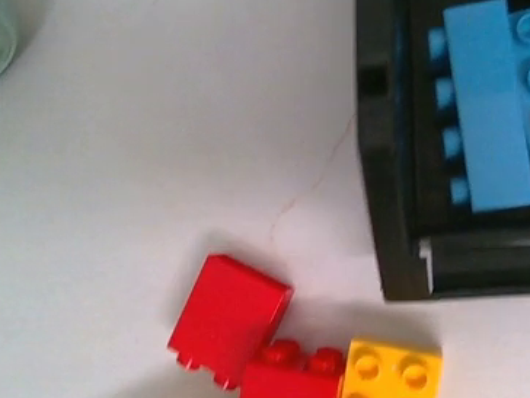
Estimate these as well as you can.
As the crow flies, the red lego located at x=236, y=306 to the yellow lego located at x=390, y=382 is 2.4 inches.
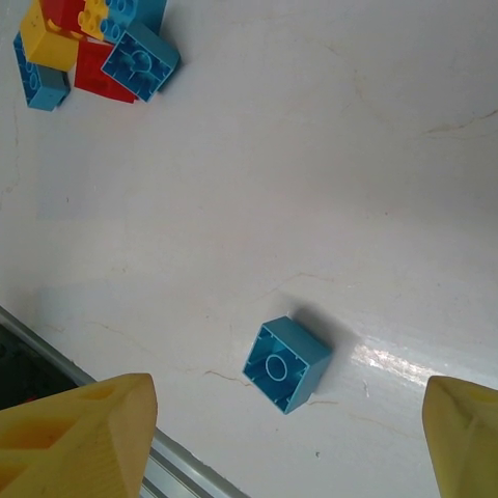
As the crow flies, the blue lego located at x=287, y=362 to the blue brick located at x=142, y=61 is 7.8 inches.
